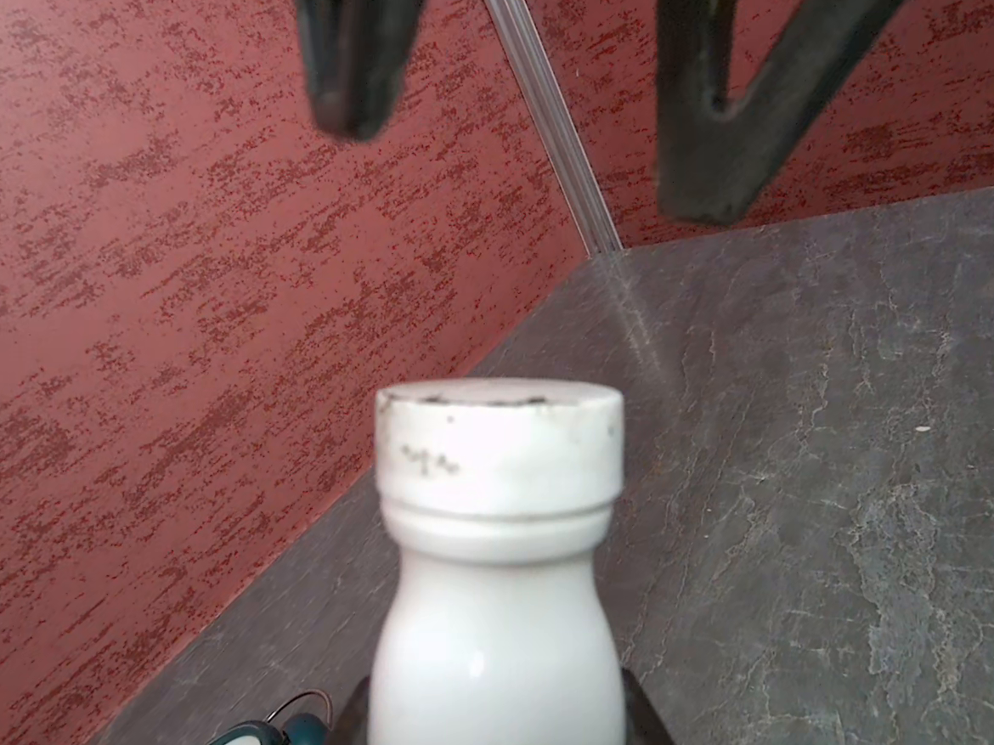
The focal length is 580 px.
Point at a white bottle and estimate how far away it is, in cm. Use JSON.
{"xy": [497, 697], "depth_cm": 6.3}
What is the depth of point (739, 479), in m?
0.333
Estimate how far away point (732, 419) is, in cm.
37.8
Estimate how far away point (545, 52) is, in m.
0.712
